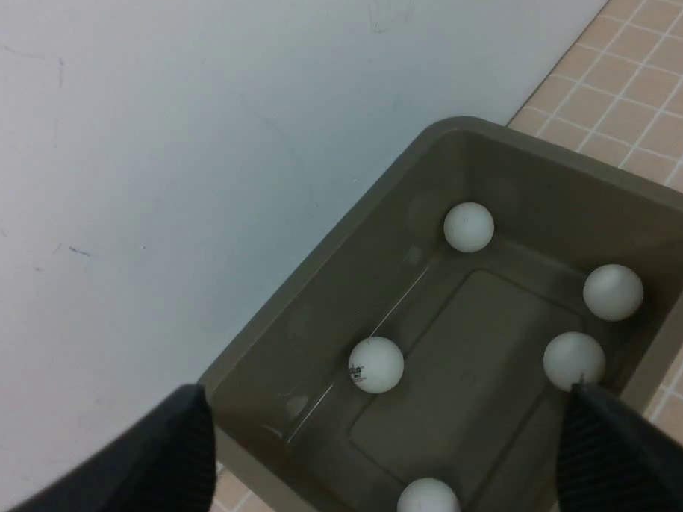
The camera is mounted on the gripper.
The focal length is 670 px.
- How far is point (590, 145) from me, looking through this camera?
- 58.6 centimeters
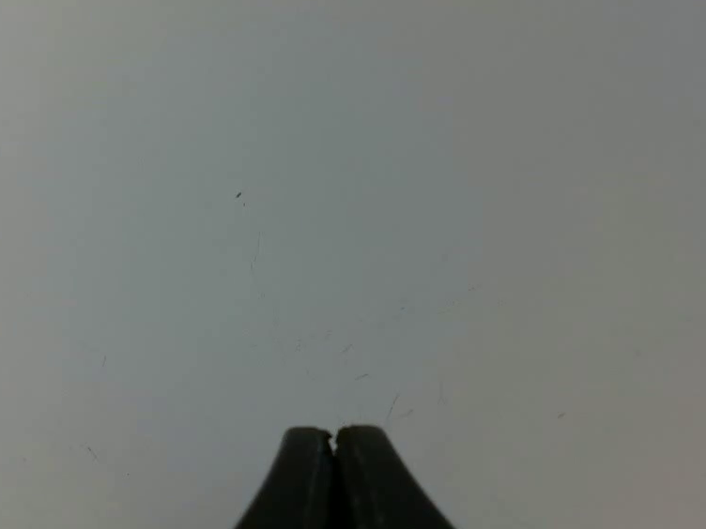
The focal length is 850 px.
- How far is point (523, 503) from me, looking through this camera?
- 66.4 centimeters
